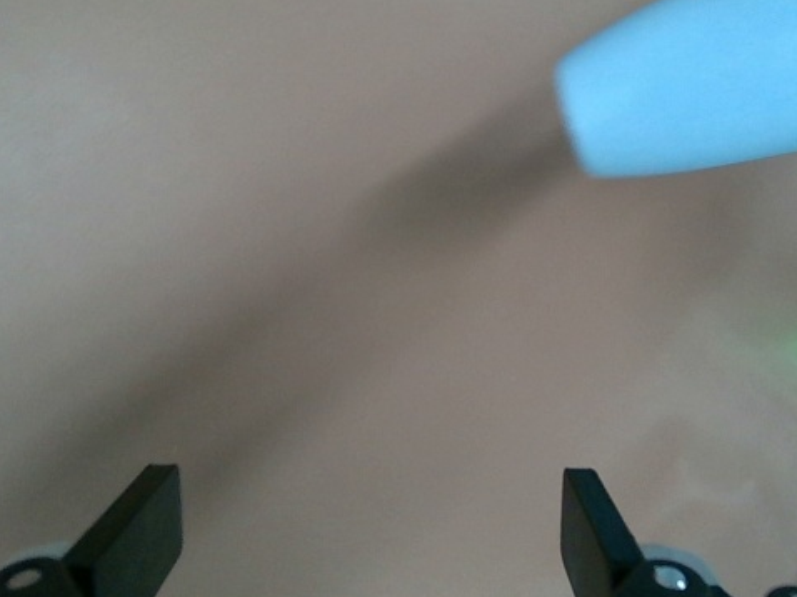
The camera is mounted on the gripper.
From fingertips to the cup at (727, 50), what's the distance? It's 24.0 cm.
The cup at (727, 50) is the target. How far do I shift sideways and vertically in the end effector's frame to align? The gripper should go 14.9 cm to the right and 13.3 cm up.
